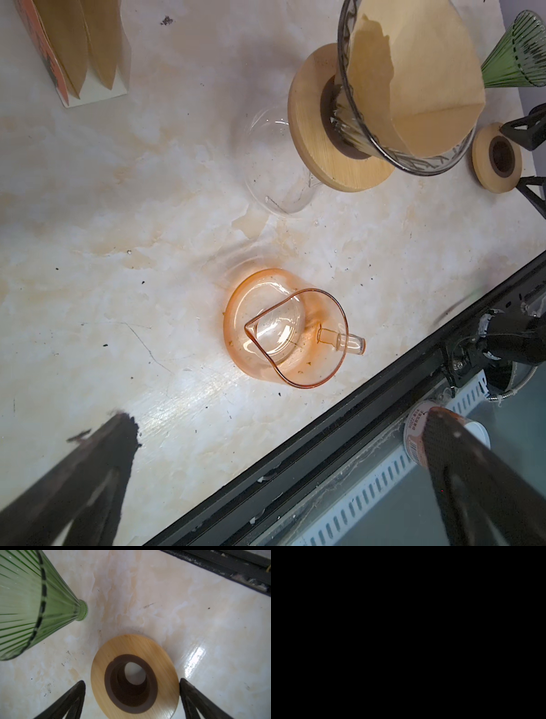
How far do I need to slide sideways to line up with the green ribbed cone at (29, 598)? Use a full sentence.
In the left-right direction, the green ribbed cone at (29, 598) is displaced from the claw by 11.5cm to the left.

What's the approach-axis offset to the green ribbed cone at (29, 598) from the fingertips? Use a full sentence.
Moving straight along its axis, the tool tip reaches the level of the green ribbed cone at (29, 598) after 5.2cm.

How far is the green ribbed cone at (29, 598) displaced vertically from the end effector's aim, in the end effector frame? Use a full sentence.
The up/down offset of the green ribbed cone at (29, 598) from the tool axis, in the gripper's frame, is 6.9cm up.

